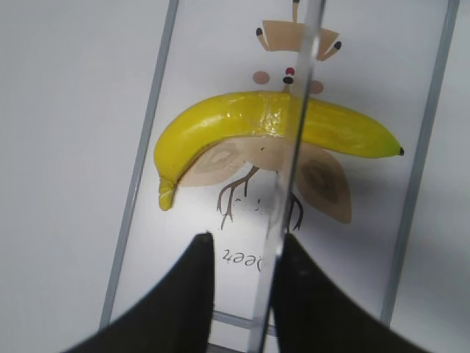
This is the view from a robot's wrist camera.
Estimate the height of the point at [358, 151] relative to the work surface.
Its height is 3 centimetres.

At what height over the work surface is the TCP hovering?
The tips are 18 centimetres up.

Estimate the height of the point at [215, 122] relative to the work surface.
Its height is 4 centimetres.

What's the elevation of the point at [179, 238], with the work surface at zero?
It's 0 centimetres up.

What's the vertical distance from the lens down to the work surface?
It's 29 centimetres up.

